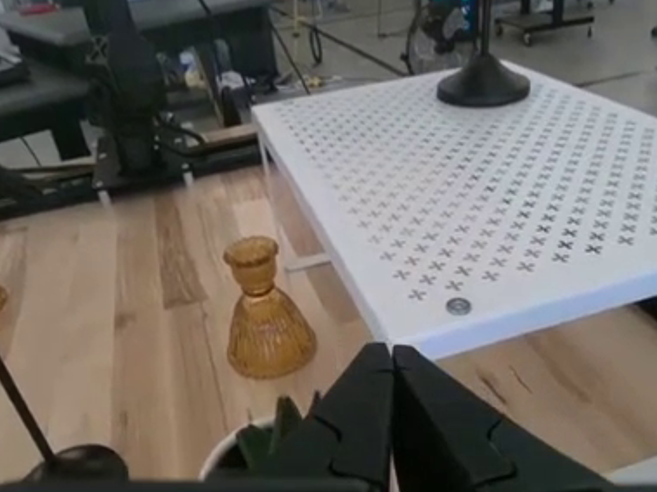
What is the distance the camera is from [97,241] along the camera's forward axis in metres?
0.618

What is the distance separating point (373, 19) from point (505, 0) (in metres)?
1.092

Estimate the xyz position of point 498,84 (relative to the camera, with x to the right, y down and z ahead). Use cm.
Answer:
(12.2, -11.6, 40.5)

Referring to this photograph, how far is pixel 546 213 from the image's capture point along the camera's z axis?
0.837 feet

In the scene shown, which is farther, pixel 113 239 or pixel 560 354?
pixel 113 239

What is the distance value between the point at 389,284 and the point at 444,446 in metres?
0.160

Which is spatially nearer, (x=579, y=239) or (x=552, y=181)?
(x=579, y=239)

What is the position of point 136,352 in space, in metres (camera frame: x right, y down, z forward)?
(-0.154, 0.086, 0.448)

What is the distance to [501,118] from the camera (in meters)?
0.375

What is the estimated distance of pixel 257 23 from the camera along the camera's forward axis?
3.904 ft

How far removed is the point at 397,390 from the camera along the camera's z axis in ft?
0.279

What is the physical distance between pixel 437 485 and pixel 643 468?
30.4 cm

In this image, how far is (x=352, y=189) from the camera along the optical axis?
308 millimetres

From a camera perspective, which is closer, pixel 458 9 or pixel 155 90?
pixel 155 90

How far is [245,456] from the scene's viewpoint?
246 mm

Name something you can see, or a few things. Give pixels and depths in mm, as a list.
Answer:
- black thin-stemmed candle stick holder [482, 84]: 407 mm

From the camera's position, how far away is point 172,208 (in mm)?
672

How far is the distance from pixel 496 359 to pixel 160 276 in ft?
1.060
